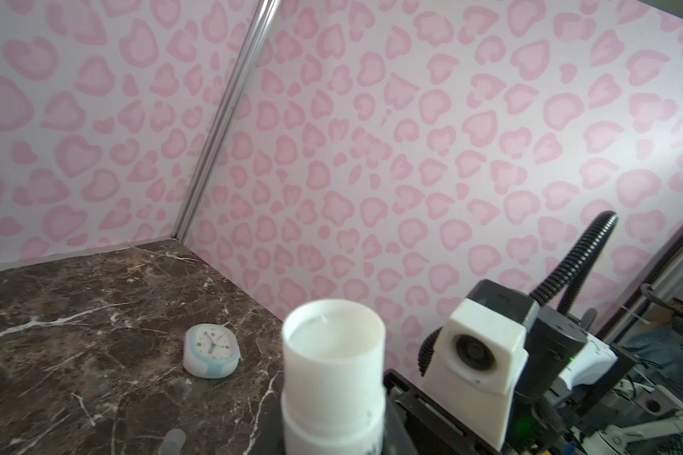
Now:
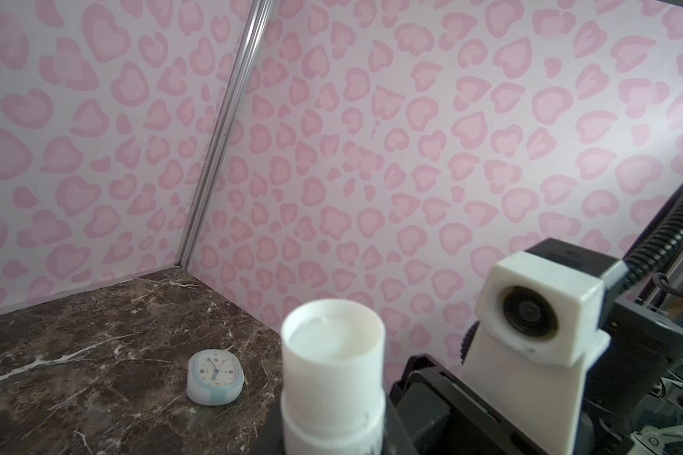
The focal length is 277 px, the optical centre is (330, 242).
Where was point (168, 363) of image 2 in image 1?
[164, 334]
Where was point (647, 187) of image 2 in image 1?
[644, 201]
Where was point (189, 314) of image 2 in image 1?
[185, 288]
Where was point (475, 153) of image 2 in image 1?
[483, 152]
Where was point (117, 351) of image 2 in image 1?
[113, 318]
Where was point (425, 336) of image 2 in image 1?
[417, 327]
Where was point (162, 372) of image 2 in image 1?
[158, 342]
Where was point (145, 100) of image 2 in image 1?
[153, 63]
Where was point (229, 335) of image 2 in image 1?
[225, 311]
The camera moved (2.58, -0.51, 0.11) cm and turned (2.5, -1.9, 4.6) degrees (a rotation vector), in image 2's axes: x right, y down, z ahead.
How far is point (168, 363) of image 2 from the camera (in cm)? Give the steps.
Same point in image 1: (164, 334)
Lens distortion: small, but non-square pixels can throw off triangulation
Estimated depth ≈ 51.3 cm
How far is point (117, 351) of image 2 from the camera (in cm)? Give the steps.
Same point in image 1: (113, 318)
Lens distortion: small, but non-square pixels can throw off triangulation
Estimated depth ≈ 48.7 cm
